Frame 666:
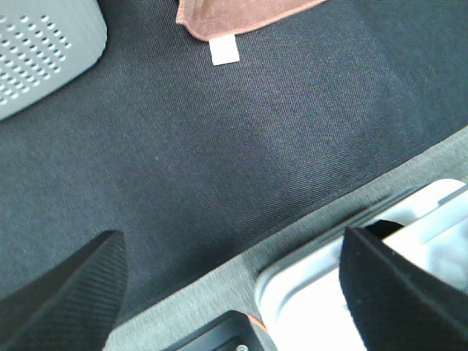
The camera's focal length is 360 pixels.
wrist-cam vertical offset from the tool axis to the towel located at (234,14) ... 7.9 centimeters up
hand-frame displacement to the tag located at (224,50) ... 0.4 centimeters left, then 4.7 centimeters up, then 27.2 centimeters forward
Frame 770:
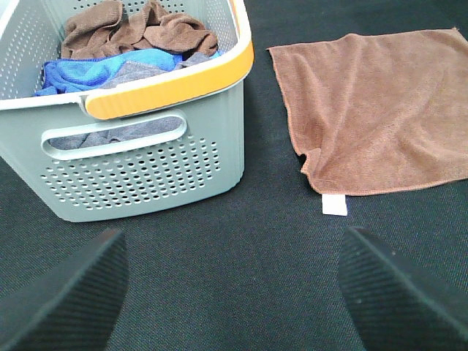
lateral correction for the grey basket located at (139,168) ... left
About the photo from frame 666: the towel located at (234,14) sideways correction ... 0.6 centimeters right
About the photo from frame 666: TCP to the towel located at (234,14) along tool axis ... 28.9 centimeters
